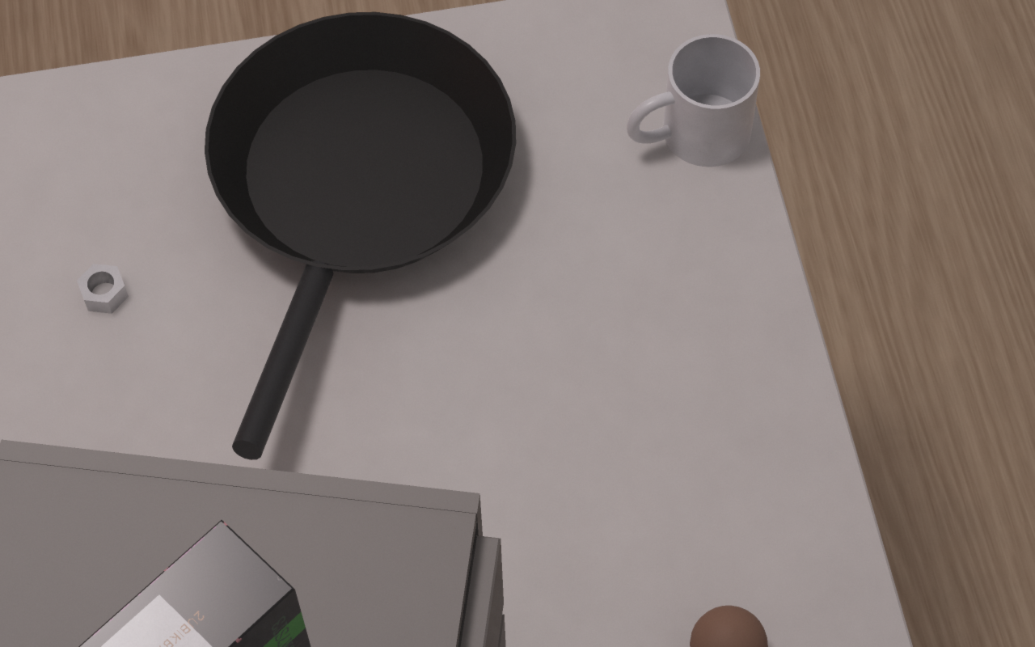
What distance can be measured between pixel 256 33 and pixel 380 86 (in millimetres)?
1214

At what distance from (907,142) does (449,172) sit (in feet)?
4.114

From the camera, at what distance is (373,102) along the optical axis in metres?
1.673

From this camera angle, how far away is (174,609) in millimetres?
743

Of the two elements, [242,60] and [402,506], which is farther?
[242,60]

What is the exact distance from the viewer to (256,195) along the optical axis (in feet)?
5.350

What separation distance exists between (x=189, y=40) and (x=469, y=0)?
38.6cm

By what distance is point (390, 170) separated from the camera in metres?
1.641

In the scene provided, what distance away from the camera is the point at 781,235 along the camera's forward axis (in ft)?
5.288

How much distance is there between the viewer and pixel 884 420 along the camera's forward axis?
2552 millimetres

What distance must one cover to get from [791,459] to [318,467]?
344 millimetres

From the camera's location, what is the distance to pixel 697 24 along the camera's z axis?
5.616 feet

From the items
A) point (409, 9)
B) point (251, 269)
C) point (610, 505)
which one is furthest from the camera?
point (409, 9)

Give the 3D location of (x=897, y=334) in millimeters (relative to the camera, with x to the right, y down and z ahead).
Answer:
(474, 14, 2610)

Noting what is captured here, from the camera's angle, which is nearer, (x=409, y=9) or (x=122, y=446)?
(x=122, y=446)

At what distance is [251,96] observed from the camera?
5.420 feet

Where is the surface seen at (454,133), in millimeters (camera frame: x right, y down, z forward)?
(-50, -151, 1657)

